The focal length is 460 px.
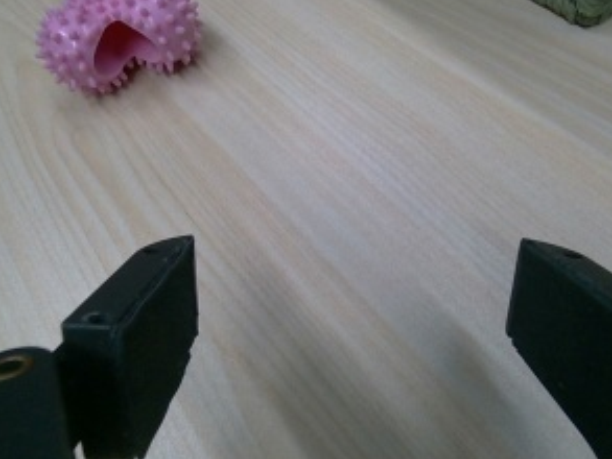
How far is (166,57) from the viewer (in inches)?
6.50

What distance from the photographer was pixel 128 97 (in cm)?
17.6

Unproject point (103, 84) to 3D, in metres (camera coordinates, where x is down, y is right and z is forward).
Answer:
(-0.054, -0.075, 0.169)

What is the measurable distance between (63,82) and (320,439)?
0.496 ft

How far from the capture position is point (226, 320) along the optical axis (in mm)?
132

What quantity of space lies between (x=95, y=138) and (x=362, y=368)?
12.7cm

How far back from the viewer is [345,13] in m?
0.181

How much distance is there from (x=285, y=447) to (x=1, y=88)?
18.2 centimetres

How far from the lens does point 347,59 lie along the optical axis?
0.171 metres

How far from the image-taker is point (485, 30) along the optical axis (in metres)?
0.167

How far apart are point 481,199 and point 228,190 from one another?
0.265 feet

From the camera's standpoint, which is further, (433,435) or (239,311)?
(239,311)

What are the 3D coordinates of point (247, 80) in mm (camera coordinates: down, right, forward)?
(-57, -22, 172)

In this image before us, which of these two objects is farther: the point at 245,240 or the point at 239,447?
the point at 245,240

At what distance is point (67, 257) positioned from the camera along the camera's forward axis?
0.147 metres

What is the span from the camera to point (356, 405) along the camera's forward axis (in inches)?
4.63

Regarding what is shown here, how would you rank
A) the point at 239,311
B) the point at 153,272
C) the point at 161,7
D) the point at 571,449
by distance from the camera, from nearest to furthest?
the point at 153,272, the point at 571,449, the point at 239,311, the point at 161,7

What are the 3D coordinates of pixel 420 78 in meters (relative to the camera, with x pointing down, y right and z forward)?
(-0.054, 0.041, 0.162)

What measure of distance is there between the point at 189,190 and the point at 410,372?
0.298 feet

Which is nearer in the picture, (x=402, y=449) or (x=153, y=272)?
(x=153, y=272)

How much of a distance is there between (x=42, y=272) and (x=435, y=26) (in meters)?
0.164

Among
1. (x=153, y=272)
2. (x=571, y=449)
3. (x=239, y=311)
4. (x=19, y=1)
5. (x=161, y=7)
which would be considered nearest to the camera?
(x=153, y=272)

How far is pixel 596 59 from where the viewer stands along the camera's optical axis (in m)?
0.155
